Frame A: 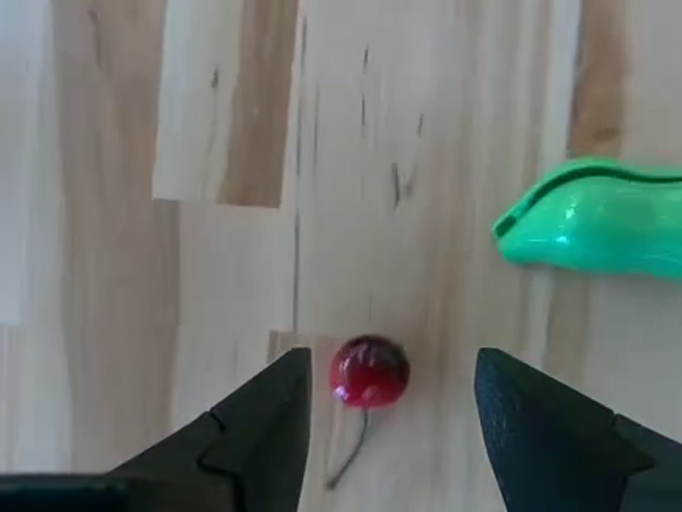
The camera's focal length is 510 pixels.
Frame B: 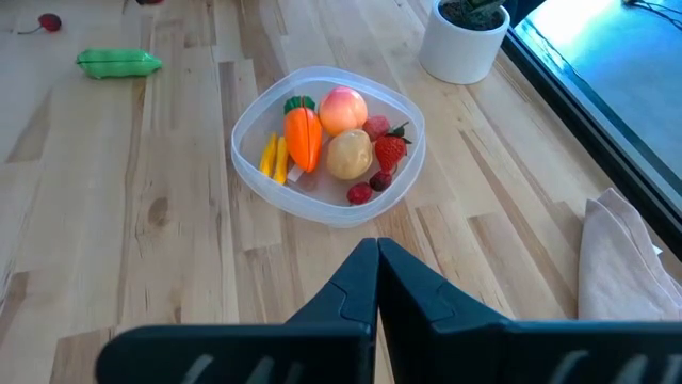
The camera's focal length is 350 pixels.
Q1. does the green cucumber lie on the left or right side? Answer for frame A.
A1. right

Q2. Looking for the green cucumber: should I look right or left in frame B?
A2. left

